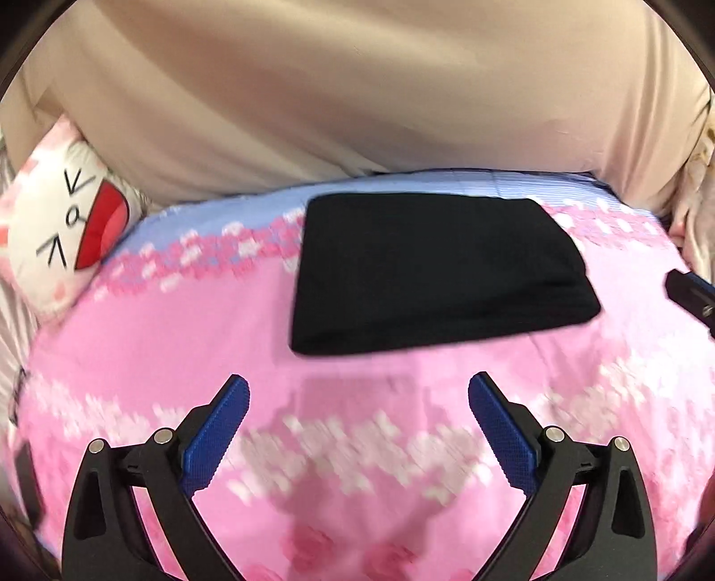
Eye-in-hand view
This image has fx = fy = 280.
Give the 3D distance separating the spot at column 465, row 227 and the spot at column 246, row 525. Reply in plain English. Answer: It's about 340 mm.
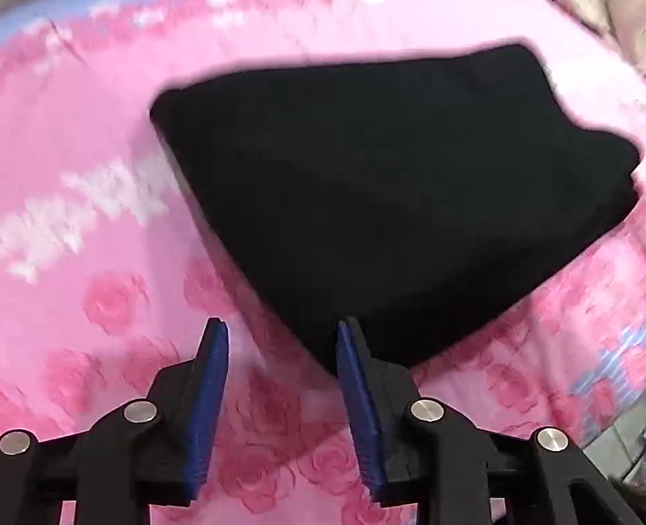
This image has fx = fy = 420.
Give the 3D distance separating the spot at column 439, row 41 and the spot at column 535, row 34. Reply in plain English. Answer: It's about 191 mm.
